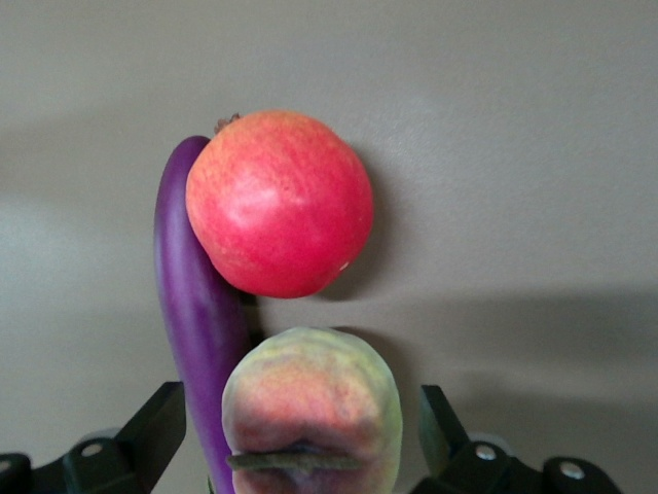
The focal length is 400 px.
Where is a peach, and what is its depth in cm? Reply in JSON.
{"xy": [308, 396], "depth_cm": 14.9}
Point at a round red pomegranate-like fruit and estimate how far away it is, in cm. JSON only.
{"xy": [280, 203], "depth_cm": 14.2}
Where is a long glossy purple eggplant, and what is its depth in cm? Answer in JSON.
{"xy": [195, 309], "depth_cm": 18.0}
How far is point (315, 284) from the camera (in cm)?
16.2
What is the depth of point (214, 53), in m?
0.23
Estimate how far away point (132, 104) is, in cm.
24.9
